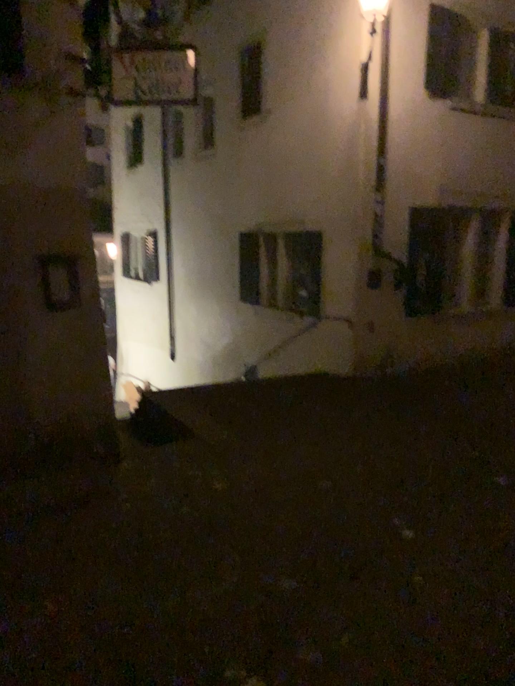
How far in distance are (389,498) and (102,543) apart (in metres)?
2.27

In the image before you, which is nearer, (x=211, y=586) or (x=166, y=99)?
(x=211, y=586)

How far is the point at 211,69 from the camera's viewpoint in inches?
185

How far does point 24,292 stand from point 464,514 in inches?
145

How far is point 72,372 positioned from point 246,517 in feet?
6.02

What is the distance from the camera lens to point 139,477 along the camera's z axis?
469 cm

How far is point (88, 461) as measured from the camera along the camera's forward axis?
4941 millimetres

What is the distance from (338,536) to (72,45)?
4122mm

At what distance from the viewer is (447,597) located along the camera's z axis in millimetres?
3113

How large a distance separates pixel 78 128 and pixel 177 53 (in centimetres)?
98

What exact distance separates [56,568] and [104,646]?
2.40ft

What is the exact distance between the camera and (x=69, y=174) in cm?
451

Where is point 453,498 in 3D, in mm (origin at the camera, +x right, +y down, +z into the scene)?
(1587, 1315, 4586)

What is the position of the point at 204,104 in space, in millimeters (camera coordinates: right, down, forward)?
(-428, -1884, 4637)

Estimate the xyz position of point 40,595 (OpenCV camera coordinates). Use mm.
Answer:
(-1068, 1283, 2812)

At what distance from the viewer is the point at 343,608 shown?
2982 millimetres

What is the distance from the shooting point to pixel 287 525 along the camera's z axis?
394 cm

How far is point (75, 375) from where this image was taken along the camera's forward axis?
4.65 m

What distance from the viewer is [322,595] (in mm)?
3100
